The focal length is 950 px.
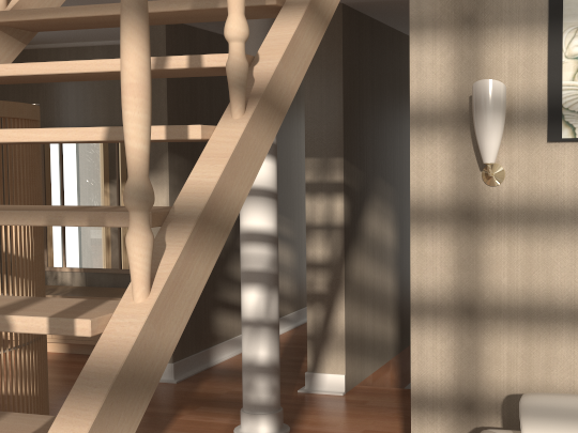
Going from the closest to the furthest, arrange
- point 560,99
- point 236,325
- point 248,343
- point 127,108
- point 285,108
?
point 127,108 < point 285,108 < point 560,99 < point 248,343 < point 236,325

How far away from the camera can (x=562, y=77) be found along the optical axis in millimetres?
3105

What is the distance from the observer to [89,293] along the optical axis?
730cm

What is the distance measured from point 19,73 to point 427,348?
171 cm

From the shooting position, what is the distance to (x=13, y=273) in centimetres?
307

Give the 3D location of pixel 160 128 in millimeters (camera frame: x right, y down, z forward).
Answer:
(-270, -185, 2023)

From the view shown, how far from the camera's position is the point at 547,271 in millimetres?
3173

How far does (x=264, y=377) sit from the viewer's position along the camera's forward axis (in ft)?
16.4

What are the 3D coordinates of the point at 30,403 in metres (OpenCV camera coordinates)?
(-0.84, 0.61, 3.16)

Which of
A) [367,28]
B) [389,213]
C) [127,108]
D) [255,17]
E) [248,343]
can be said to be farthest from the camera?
[389,213]

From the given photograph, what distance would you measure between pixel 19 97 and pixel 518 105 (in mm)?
5625

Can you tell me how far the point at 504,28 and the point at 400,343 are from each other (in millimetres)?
4250

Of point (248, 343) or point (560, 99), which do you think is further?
point (248, 343)

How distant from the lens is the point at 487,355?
3.27 meters

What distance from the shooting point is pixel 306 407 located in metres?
5.57

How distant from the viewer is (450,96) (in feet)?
10.7

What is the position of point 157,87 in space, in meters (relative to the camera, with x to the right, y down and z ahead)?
(-0.85, -0.84, 6.24)

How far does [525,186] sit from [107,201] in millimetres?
5003

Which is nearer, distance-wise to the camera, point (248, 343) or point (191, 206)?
point (191, 206)

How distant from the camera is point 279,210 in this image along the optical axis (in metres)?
8.02

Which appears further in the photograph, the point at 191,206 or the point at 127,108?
the point at 191,206

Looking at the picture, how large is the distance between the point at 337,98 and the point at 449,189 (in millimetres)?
2594

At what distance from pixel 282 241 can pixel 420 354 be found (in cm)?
476
